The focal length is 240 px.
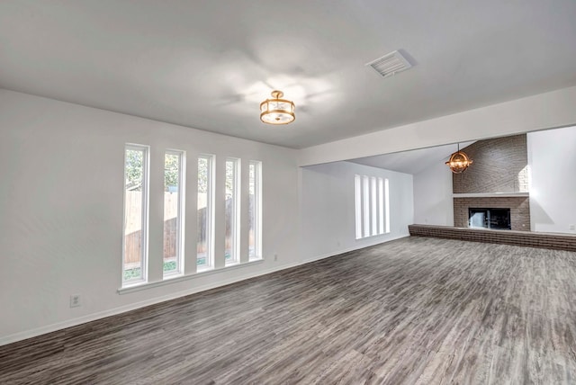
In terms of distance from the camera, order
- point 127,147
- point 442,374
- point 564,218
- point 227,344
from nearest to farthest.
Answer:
point 442,374 < point 227,344 < point 127,147 < point 564,218

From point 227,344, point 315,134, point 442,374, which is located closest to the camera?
point 442,374

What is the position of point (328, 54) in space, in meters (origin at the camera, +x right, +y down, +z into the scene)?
(0.33, -1.14, 1.95)

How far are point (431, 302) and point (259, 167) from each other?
3.73m

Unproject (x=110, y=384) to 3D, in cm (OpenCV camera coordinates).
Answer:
(-145, 157, 193)

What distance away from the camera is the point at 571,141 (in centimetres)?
725

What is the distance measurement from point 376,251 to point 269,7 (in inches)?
266

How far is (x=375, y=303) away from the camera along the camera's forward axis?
3.44m

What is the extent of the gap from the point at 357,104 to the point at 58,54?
2.95 metres

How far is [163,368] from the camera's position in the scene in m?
2.12

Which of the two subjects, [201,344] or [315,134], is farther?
[315,134]

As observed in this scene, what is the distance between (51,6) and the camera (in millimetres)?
1454

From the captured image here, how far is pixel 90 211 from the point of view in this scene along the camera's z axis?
302 centimetres

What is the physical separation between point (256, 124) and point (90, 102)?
2.11m

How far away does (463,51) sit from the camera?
6.31 feet

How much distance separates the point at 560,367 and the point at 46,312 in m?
5.22

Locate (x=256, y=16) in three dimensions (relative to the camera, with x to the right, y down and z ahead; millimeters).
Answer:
(-201, -1141, 1530)

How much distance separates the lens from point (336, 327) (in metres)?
2.79

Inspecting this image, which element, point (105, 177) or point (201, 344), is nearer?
point (201, 344)

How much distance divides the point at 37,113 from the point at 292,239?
4467mm

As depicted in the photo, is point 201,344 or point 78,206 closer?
point 201,344

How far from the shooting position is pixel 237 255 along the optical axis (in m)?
4.49

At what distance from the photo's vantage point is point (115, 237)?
126 inches
